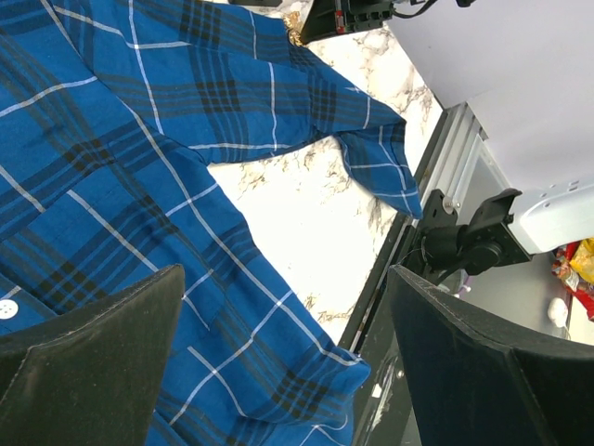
| the spot at [502, 112] observed depth | 25.2 in |
| deeper object, the spot at [422, 306] vs the spot at [341, 420] | The spot at [341, 420] |
| the spot at [370, 163] to the spot at [376, 56] straight line | 7.8 in |
| the spot at [502, 112] to the spot at [341, 420] straight line | 23.4 in |
| which farther the spot at [370, 163] or the spot at [491, 339] | The spot at [370, 163] |
